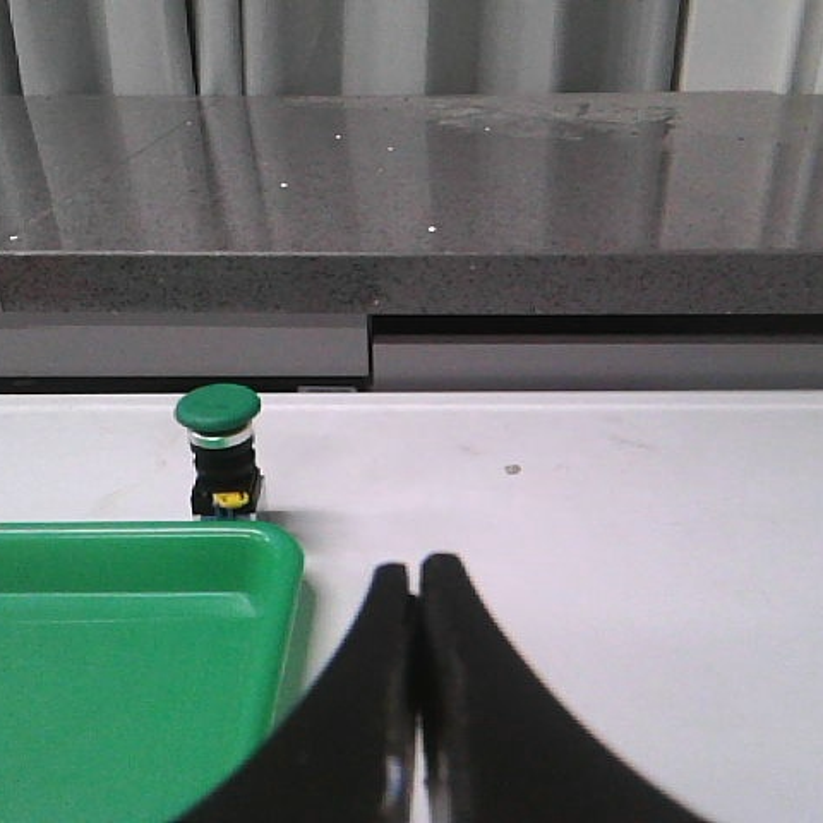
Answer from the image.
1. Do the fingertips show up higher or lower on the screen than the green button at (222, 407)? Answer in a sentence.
The fingertips are lower in the picture.
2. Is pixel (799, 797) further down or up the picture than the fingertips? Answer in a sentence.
In the picture, pixel (799, 797) appears further down.
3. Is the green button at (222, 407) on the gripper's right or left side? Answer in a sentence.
For the green button at (222, 407), it's left.
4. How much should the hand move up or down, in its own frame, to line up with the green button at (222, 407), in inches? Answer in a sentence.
You'd move 2.8 in down.
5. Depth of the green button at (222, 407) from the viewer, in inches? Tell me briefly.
Depth: 15.1 in.
